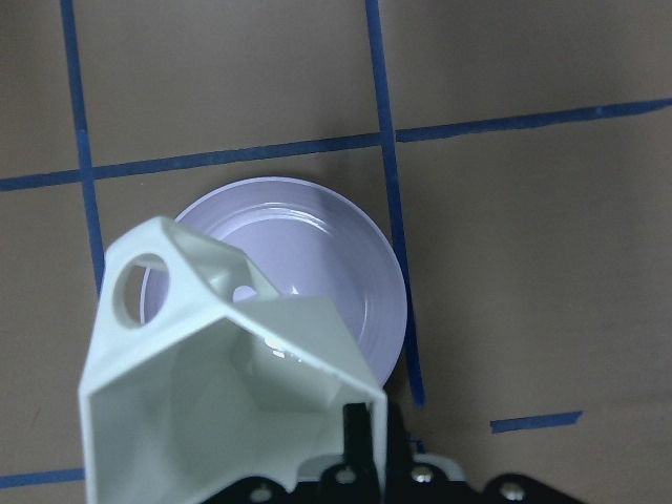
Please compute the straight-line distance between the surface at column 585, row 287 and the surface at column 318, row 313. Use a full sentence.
In the real scene, the surface at column 585, row 287 and the surface at column 318, row 313 are separated by 27.6 centimeters, point to point.
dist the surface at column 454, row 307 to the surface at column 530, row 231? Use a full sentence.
Taking depth into account, the surface at column 454, row 307 and the surface at column 530, row 231 are 8.4 centimeters apart.
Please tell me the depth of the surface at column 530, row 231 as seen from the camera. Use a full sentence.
From the viewpoint of this photo, the surface at column 530, row 231 is 38.2 centimeters away.
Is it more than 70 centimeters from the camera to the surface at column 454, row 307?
no
